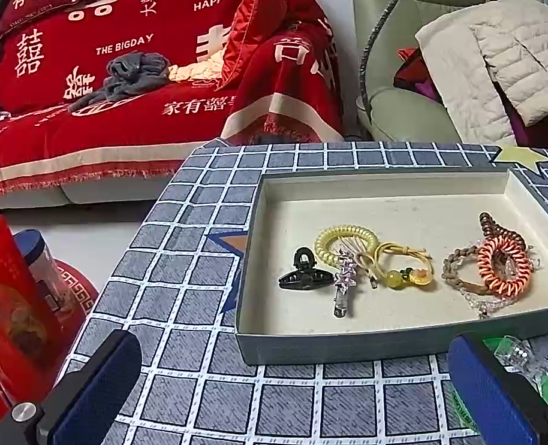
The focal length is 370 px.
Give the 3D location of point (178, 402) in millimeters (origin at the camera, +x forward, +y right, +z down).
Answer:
(220, -65, 120)

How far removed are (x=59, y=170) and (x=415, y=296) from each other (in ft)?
4.252

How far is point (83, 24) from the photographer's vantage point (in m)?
1.466

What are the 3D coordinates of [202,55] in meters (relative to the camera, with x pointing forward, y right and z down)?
(1.428, -0.305, -0.700)

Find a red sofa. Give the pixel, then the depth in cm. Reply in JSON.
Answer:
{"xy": [122, 81], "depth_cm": 126.8}

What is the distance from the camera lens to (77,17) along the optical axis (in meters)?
1.457

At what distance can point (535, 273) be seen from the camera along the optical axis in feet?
0.892

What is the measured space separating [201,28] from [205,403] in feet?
5.140

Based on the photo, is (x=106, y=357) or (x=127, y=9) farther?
(x=127, y=9)

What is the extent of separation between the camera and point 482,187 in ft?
1.244

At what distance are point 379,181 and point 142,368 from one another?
29.7 centimetres

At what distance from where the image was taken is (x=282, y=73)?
2.992ft

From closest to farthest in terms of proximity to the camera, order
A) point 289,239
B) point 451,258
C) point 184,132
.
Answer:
point 451,258 → point 289,239 → point 184,132

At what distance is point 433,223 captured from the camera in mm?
347

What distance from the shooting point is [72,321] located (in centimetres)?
54.7

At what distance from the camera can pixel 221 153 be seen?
20.64 inches

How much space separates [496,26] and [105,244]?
55.82 inches

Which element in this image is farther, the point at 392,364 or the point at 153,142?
the point at 153,142
